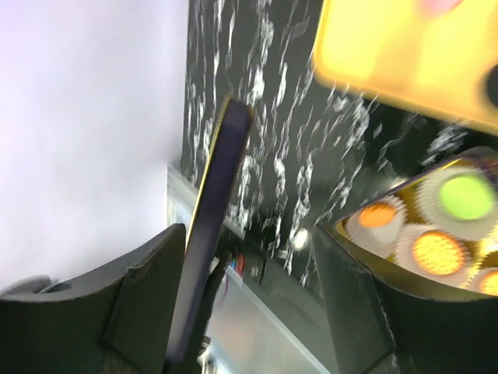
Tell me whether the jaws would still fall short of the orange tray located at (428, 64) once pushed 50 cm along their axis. No.
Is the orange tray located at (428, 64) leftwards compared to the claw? No.
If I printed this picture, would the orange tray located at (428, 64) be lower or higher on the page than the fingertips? Higher.
